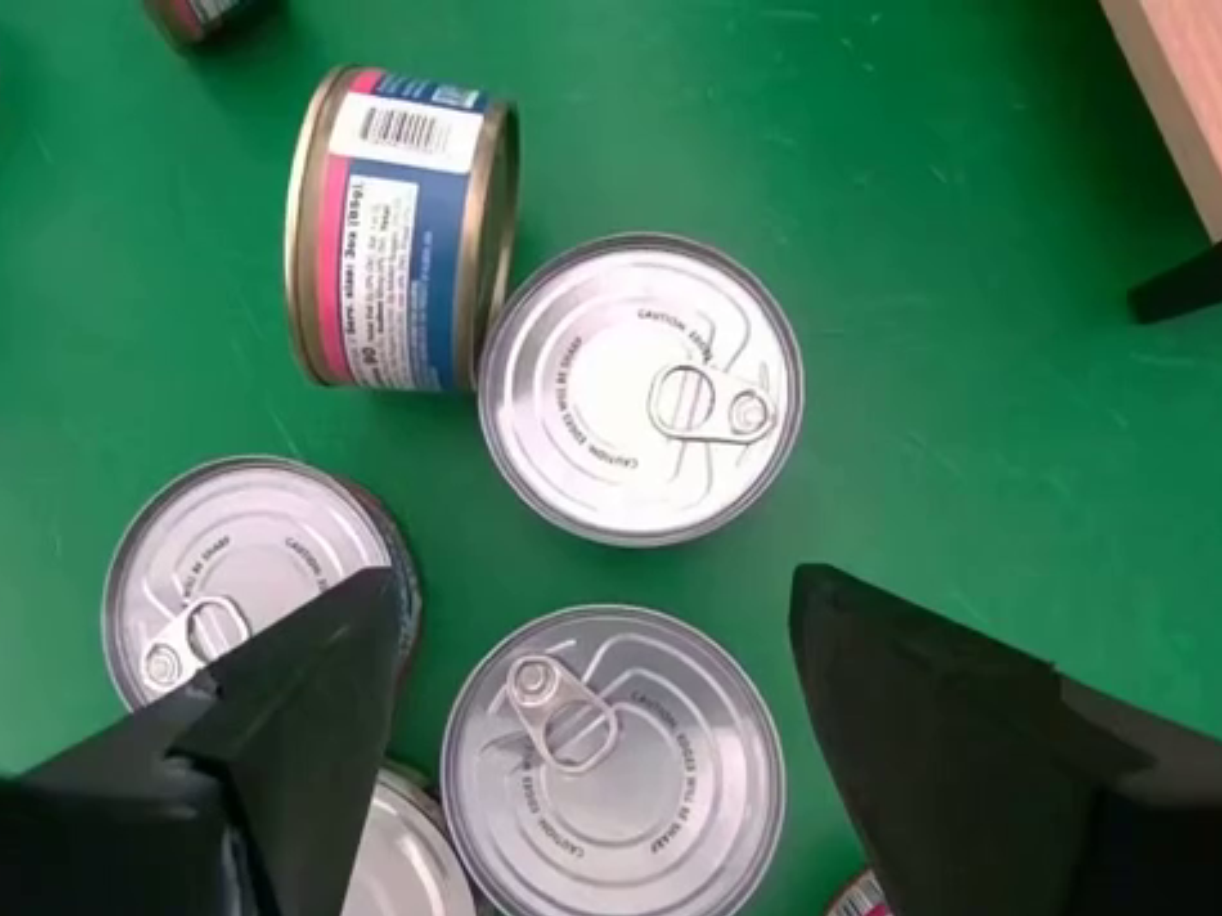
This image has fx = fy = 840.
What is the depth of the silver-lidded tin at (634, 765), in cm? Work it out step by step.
Physical size: about 8.5 cm
Edges: (441, 765), (783, 765)
Size in the image = 783 - 441 = 342 px
Depth = focal length * physical size / size in the image = 840 * 8.5 / 342 = 20.9 cm
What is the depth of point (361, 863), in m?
0.216
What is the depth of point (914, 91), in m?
0.258
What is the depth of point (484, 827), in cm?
21.1
